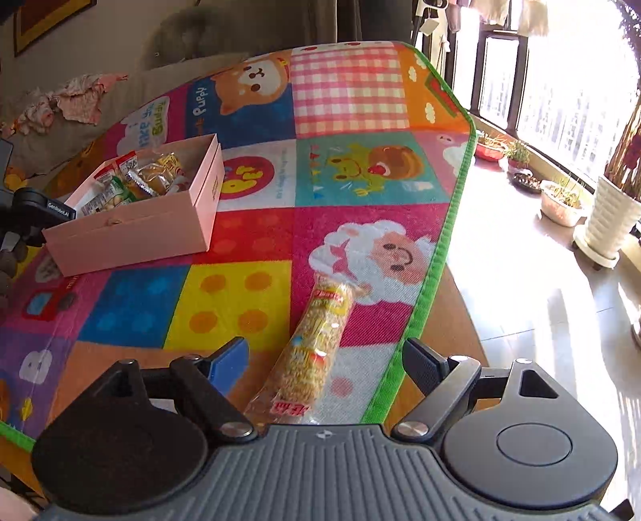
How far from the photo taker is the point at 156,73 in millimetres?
852

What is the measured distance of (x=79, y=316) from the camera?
0.215m

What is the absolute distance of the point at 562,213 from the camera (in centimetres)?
123.7

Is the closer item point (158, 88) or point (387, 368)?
point (387, 368)

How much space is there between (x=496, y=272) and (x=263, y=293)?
42.94 inches

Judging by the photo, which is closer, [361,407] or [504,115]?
[361,407]

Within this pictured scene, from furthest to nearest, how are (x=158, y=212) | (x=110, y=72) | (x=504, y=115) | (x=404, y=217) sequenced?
(x=504, y=115)
(x=110, y=72)
(x=404, y=217)
(x=158, y=212)

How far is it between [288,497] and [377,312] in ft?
0.630

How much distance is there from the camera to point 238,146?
466 mm

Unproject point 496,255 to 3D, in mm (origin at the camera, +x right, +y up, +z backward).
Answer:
(734, 71, -1121)

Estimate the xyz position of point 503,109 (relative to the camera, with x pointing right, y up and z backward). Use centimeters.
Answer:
(166.3, 150.8, -210.4)

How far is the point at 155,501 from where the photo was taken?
1.26 inches

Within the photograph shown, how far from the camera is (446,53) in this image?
103.54 inches

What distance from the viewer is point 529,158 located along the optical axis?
170.6cm

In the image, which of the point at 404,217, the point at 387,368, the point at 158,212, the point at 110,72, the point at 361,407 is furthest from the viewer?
the point at 110,72

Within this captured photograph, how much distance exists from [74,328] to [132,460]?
0.843 ft

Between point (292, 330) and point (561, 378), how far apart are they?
0.969m

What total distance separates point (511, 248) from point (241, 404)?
1.345 metres

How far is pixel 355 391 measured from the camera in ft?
0.579

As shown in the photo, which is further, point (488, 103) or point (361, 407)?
point (488, 103)

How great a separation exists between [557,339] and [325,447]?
3.682ft

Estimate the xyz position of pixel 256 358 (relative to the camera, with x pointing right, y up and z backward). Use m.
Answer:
(-0.047, -0.060, -0.196)

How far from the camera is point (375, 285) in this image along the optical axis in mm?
246
